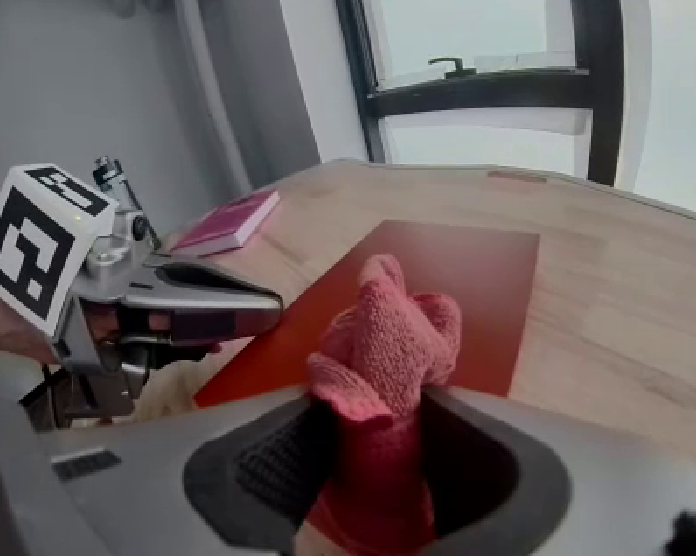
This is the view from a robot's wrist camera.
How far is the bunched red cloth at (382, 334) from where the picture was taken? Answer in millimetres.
92 mm

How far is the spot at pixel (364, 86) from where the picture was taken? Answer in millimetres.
951 mm

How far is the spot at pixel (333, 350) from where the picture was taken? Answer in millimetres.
104 mm

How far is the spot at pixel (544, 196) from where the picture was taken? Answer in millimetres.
325 mm

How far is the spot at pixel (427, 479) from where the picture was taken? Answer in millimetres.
93 mm

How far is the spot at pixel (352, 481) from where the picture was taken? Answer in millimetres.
92 mm

